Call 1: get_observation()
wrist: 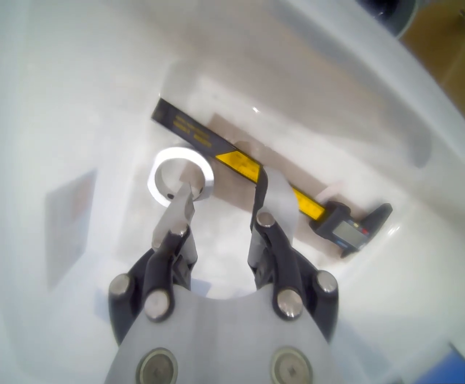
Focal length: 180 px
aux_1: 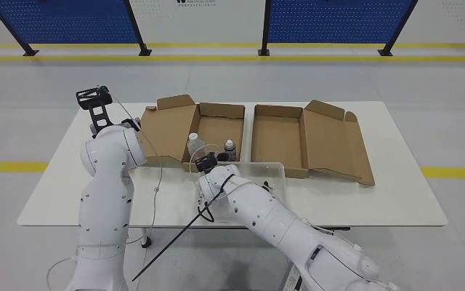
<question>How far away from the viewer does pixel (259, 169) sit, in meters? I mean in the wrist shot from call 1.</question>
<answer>0.134</answer>
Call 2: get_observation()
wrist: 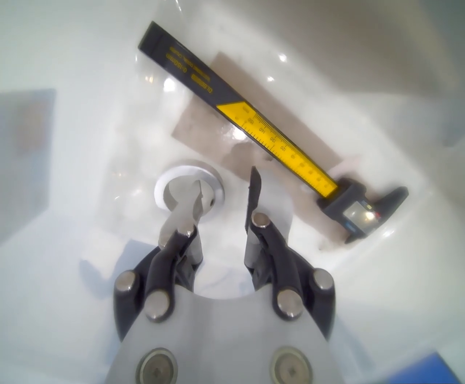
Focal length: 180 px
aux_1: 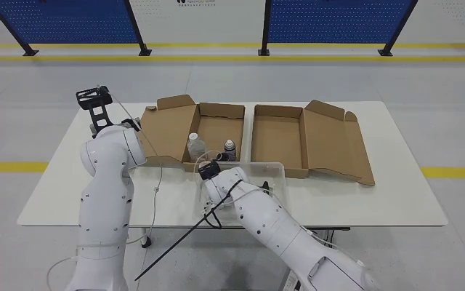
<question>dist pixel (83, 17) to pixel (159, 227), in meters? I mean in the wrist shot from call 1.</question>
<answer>0.139</answer>
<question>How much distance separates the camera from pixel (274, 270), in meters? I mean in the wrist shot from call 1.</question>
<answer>0.069</answer>
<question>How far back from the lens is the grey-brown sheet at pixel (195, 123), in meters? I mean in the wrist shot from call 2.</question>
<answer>0.114</answer>
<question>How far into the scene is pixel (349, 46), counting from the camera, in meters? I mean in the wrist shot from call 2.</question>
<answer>0.100</answer>
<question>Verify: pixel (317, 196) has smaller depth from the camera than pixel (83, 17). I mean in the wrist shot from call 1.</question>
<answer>no</answer>
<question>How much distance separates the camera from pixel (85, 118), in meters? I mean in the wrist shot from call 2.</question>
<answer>0.105</answer>
